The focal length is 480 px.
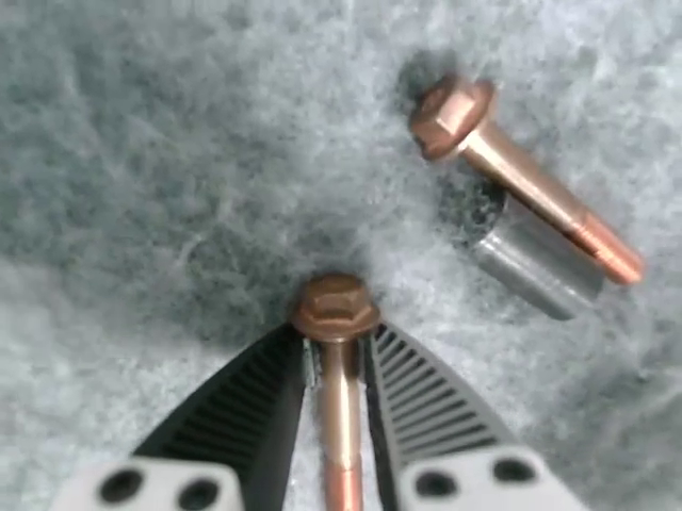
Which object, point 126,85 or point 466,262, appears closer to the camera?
point 126,85

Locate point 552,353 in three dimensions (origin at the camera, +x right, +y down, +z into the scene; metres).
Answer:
(0.060, 0.028, 0.136)

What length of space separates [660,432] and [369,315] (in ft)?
0.34

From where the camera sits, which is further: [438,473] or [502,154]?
[502,154]

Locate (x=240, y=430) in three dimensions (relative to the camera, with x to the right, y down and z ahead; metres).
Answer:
(-0.019, 0.033, 0.092)

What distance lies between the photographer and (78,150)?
0.11 m

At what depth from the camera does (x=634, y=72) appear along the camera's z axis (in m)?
0.12

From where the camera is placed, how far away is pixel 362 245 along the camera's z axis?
0.400ft

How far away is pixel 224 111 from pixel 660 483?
166mm

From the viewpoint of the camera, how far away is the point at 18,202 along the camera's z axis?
4.29 inches

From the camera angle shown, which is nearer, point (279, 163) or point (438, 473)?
point (438, 473)

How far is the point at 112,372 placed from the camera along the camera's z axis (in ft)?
0.40

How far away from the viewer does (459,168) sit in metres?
0.12

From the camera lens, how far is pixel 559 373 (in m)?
0.14

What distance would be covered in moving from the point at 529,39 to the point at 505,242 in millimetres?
47

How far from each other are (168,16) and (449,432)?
4.02 inches

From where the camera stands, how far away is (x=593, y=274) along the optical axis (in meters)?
0.12

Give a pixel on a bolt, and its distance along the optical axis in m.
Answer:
(336, 311), 0.112 m
